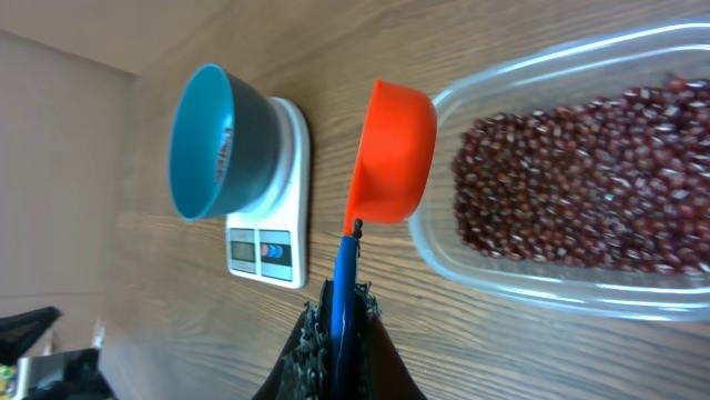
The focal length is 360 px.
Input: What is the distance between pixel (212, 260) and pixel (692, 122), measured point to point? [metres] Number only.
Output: 0.554
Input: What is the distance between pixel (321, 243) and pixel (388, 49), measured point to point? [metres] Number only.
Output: 0.206
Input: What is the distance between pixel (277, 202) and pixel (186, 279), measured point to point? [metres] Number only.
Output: 0.323
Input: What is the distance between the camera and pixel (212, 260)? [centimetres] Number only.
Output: 55.4
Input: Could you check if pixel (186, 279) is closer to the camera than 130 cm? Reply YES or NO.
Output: YES
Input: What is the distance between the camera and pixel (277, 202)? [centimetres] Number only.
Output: 40.0
